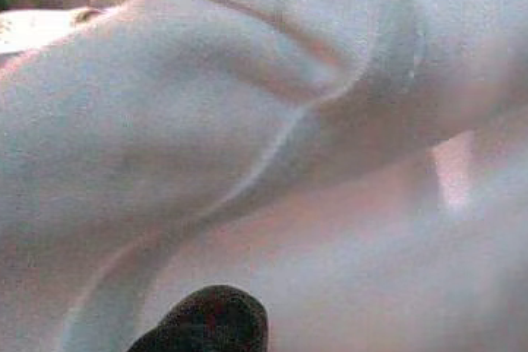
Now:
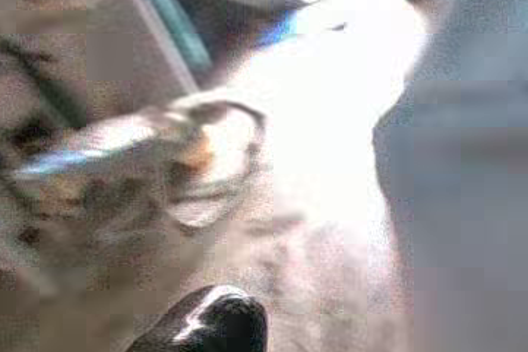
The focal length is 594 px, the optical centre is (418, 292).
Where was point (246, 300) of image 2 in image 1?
on the gripper
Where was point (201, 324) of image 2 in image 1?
on the gripper
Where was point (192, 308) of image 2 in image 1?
on the gripper
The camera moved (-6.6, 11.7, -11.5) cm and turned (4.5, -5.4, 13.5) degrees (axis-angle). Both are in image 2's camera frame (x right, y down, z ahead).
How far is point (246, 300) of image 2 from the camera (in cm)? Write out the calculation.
In image 1: it moves with the camera, so can't triangulate
Estimated depth ≈ 9.5 cm
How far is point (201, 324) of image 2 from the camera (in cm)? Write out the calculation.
In image 1: it moves with the camera, so can't triangulate
Estimated depth ≈ 8.0 cm
